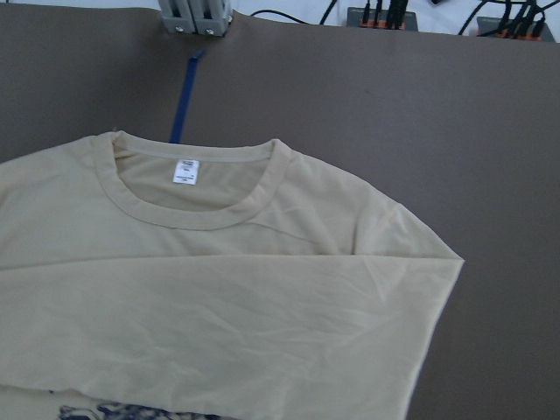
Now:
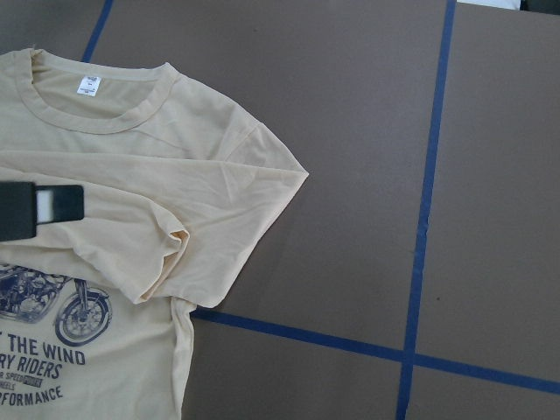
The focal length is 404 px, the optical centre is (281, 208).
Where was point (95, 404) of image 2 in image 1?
out of view
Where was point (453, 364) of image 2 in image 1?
out of view
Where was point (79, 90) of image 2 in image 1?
[175, 178]
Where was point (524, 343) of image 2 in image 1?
out of view
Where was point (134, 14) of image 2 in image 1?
[223, 81]
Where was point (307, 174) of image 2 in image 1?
[462, 261]
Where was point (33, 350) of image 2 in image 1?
out of view
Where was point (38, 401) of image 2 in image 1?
out of view
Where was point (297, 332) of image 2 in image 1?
out of view
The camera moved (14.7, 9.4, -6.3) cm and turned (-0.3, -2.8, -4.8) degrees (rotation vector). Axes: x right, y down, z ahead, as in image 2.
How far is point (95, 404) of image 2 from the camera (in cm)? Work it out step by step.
Same point in image 1: out of view, so can't triangulate
Estimated depth ≈ 35.4 cm
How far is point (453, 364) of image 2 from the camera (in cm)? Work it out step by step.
Same point in image 1: out of view, so can't triangulate
Estimated depth ≈ 35.4 cm
